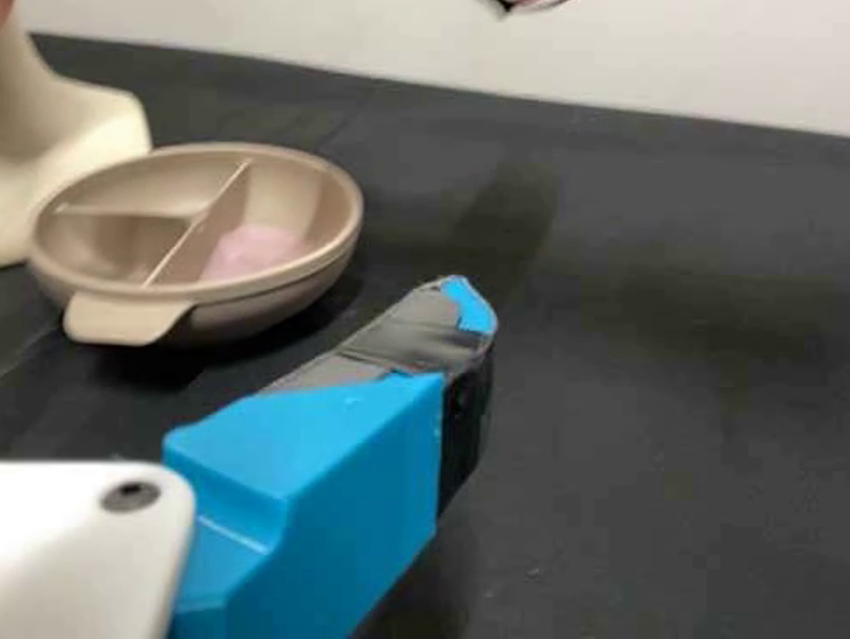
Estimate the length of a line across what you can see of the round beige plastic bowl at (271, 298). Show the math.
Actual span ≈ 16.2 cm
Edge pixels: (30, 245), (355, 245)
Span in pixels = 355 - 30 = 325 px
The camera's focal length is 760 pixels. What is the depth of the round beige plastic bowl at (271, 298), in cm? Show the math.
Distance = focal length * actual span / span in pixels = 760 * 16.2 / 325 = 37.9 cm
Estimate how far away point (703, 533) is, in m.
0.284
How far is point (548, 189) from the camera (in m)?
0.516
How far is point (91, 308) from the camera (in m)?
0.334
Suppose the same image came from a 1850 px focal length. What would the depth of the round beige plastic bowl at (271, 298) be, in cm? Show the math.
Distance = focal length * actual span / span in pixels = 1850 * 16.2 / 325 = 92.2 cm
